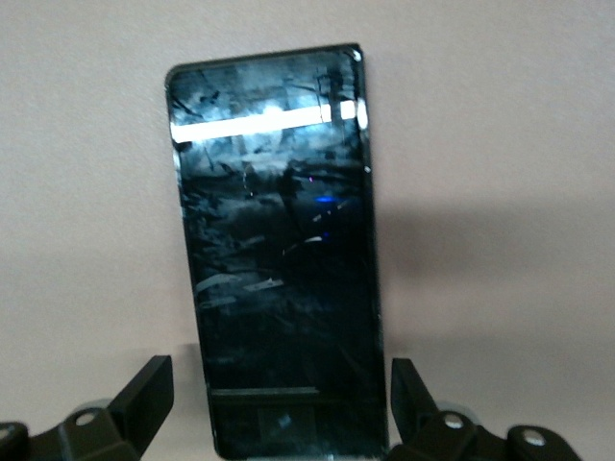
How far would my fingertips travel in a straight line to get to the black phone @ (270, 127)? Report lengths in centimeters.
10.2

